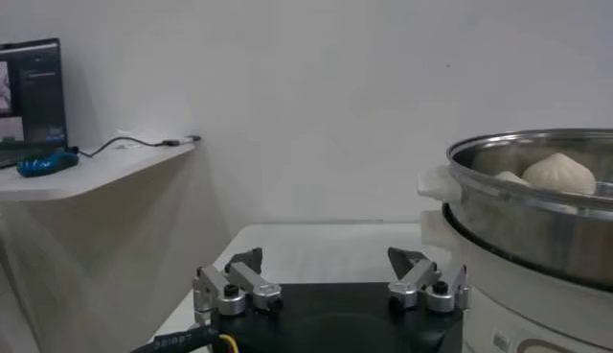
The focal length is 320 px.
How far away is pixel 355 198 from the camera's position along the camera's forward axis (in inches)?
27.67

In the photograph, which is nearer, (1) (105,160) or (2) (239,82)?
(1) (105,160)

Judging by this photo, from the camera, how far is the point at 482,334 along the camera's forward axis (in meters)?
0.329

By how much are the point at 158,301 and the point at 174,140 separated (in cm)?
48.5

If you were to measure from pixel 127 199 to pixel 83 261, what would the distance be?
25.8 cm

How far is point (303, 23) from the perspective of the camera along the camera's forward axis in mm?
621

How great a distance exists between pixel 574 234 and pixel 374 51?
483 mm

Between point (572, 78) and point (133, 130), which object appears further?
point (133, 130)

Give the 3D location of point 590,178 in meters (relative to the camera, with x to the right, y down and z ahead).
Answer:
(0.346, -0.001, 0.383)

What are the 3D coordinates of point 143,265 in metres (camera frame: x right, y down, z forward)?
(-0.449, 0.231, 0.844)

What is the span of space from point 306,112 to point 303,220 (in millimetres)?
247

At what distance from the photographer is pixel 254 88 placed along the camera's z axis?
2.210 feet

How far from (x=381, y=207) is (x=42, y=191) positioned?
0.592 m

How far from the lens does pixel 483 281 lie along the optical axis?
1.034 feet

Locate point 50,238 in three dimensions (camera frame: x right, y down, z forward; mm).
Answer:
(-723, 164, 867)

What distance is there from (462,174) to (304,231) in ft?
1.411

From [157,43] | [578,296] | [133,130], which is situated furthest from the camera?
[133,130]

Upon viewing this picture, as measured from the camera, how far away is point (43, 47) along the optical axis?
71.7 cm

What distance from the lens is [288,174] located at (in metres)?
0.714

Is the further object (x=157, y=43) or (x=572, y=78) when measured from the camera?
(x=157, y=43)

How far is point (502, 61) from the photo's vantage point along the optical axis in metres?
0.577

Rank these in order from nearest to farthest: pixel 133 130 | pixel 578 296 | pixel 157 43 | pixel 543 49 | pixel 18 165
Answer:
pixel 578 296 < pixel 18 165 < pixel 543 49 < pixel 157 43 < pixel 133 130

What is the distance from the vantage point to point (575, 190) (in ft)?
1.230
